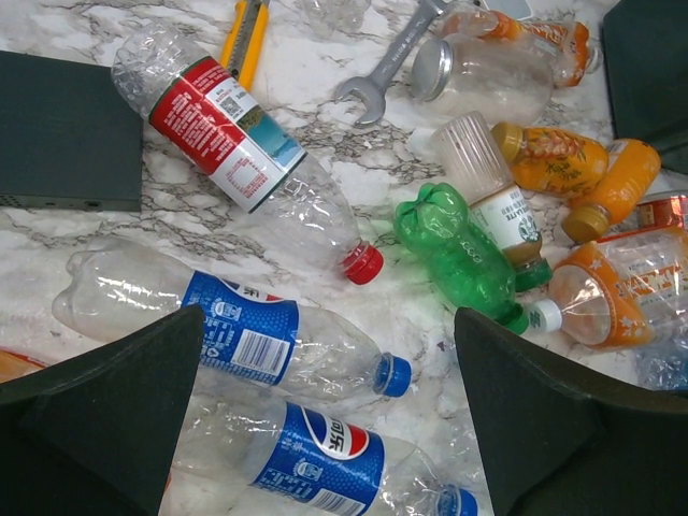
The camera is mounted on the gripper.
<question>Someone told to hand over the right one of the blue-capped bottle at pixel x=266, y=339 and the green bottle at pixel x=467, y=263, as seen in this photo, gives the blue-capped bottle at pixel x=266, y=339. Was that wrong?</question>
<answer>Yes.</answer>
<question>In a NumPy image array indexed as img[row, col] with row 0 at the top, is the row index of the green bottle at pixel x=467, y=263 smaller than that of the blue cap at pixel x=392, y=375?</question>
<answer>Yes.</answer>
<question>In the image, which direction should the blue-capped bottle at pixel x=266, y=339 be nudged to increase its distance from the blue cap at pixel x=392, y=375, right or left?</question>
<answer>Left.</answer>
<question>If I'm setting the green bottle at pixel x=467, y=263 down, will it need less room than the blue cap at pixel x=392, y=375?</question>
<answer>No.</answer>
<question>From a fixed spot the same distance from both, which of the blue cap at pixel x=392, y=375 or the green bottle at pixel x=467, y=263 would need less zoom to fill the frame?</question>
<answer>The green bottle.</answer>
